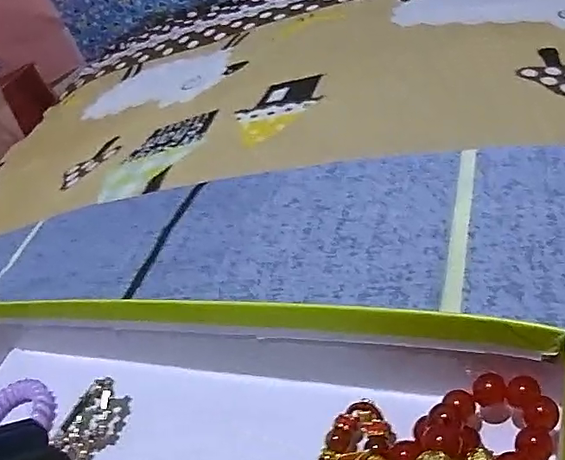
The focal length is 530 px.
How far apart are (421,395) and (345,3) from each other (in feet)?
2.963

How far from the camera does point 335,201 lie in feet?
0.820

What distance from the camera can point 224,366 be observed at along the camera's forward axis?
0.185 metres

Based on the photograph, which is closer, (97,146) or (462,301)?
(462,301)

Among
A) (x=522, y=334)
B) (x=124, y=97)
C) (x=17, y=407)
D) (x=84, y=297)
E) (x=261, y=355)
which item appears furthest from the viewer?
(x=124, y=97)

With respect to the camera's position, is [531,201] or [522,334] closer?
[522,334]

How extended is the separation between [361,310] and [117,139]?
0.632 meters

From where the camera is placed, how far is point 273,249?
0.775 feet

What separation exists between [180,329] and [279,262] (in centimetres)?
5.9

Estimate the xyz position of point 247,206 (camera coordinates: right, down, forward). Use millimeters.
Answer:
(-18, -13, 275)

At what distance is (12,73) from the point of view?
50.53 inches

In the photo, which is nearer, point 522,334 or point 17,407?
point 522,334

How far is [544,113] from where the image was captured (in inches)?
15.71

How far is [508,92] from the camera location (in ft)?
1.483

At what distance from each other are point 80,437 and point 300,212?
5.51 inches

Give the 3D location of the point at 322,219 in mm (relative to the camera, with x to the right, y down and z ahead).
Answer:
(18, -5, 241)

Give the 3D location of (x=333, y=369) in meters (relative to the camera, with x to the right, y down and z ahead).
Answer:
(0.016, 0.043, 0.161)

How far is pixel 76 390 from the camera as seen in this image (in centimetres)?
21.2

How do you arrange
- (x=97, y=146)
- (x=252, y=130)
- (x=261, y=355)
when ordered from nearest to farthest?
(x=261, y=355)
(x=252, y=130)
(x=97, y=146)

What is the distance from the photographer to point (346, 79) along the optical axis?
593 millimetres

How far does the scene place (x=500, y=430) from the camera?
0.130 m

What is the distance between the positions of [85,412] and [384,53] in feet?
1.856

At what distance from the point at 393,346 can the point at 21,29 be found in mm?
1589
